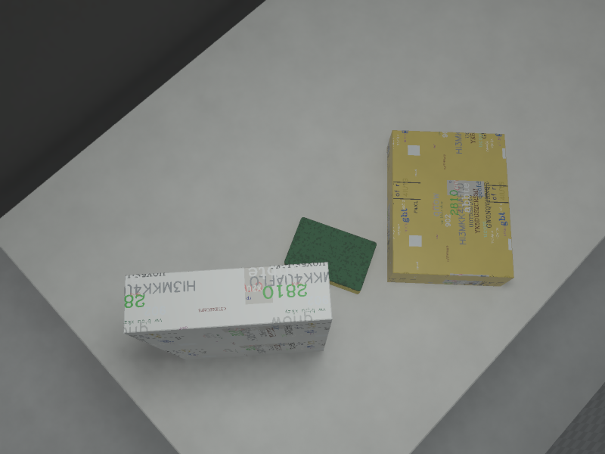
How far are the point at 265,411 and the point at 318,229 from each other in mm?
260

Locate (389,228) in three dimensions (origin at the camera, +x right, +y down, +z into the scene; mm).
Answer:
(125, 2, 844)

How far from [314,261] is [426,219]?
16.5 centimetres

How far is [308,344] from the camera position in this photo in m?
0.731

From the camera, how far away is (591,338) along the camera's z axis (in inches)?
59.62

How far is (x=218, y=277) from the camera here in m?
0.551

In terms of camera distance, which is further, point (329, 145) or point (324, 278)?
point (329, 145)

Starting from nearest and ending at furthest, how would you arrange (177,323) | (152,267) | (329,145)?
(177,323), (152,267), (329,145)

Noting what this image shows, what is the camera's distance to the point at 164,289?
1.796ft

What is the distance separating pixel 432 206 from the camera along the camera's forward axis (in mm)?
822

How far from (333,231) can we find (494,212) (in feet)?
0.737

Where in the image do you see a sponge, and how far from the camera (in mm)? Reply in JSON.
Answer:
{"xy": [333, 249], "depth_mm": 836}

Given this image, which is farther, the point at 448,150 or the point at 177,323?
the point at 448,150

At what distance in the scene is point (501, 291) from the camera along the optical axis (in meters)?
0.846

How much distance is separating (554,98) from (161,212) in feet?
2.096

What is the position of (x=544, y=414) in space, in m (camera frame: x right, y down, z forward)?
(0.598, 0.462, 1.461)

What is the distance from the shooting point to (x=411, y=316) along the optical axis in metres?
0.837

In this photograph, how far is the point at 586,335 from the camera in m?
1.517
